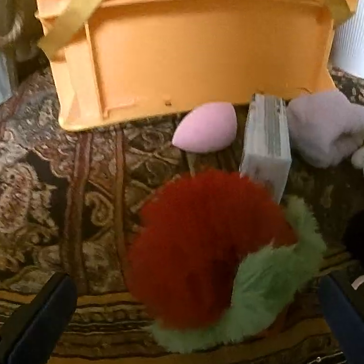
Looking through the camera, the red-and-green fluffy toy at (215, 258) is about 98 millimetres away.
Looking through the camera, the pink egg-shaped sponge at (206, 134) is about 216 millimetres away.
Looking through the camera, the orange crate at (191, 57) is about 236 millimetres away.
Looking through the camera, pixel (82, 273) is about 159 millimetres away.
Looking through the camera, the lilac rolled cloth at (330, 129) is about 194 millimetres away.
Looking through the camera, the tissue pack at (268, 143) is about 160 millimetres away.
